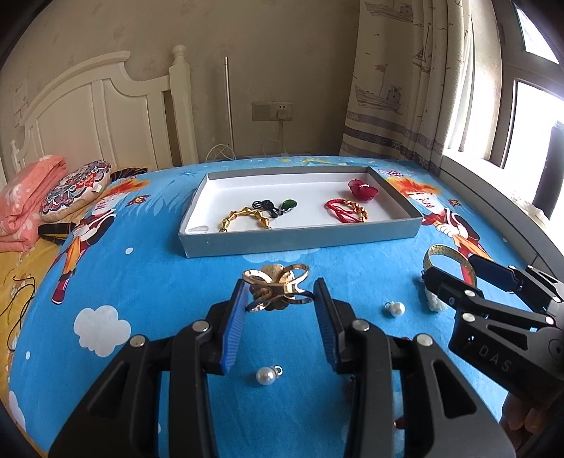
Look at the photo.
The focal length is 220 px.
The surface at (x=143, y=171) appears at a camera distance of 76cm.
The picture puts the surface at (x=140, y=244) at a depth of 25cm.
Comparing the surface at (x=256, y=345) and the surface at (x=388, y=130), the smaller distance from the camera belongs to the surface at (x=256, y=345).
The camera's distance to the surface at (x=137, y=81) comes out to 62cm.
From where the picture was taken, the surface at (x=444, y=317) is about 16cm away.
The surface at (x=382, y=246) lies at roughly 25cm from the camera.
